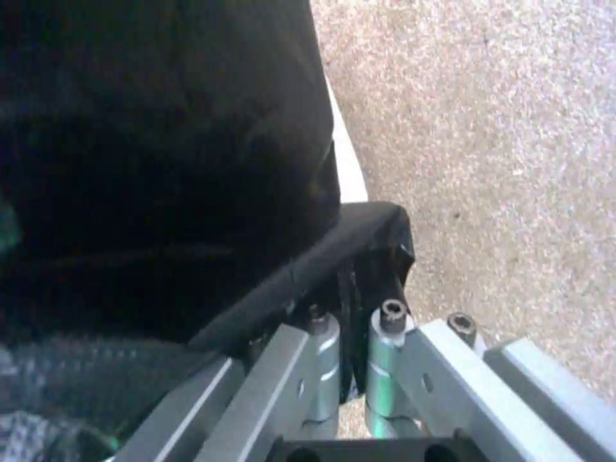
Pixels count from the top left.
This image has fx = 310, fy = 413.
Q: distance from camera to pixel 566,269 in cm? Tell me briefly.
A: Pixel 566,269 sits about 25.1 centimeters away.
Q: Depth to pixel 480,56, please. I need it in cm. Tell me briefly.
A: Maybe 29.6 centimeters.
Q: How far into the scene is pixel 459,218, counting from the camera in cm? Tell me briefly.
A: Pixel 459,218 sits about 28.5 centimeters away.
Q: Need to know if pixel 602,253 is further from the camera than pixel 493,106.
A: Nope
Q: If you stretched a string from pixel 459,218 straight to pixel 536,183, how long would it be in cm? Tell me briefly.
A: I get 6.4 centimeters.
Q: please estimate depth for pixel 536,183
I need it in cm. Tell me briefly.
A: The camera is 26.5 centimeters from pixel 536,183.
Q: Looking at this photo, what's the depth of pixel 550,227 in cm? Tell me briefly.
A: The depth is 25.8 centimeters.
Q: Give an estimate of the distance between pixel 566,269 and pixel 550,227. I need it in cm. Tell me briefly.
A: I'd say 2.7 centimeters.
